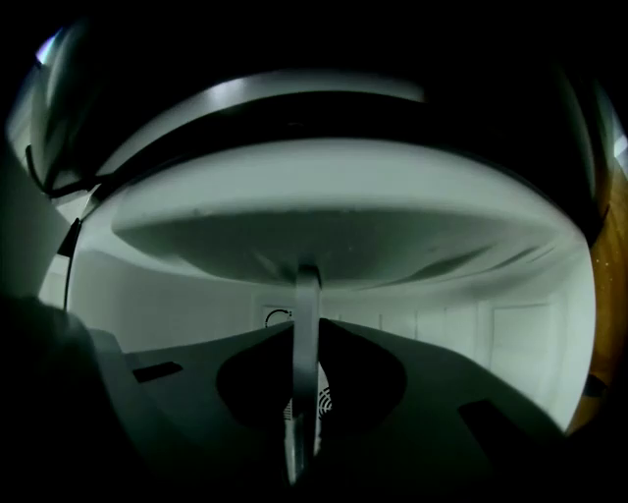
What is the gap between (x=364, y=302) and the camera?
226mm

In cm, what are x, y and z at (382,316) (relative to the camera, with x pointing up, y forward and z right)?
(-10.6, 21.7, 11.1)

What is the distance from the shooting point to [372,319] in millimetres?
218

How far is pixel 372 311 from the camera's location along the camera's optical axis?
22.1cm

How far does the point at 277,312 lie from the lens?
0.731ft

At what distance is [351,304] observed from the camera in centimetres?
22.6

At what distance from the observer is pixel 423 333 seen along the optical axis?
202 mm

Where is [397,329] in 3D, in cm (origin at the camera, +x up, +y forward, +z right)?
(-12.9, 20.9, 13.9)

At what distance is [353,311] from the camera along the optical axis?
0.223 metres

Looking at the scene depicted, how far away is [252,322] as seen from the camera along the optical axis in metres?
0.215

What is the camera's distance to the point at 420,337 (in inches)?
7.91
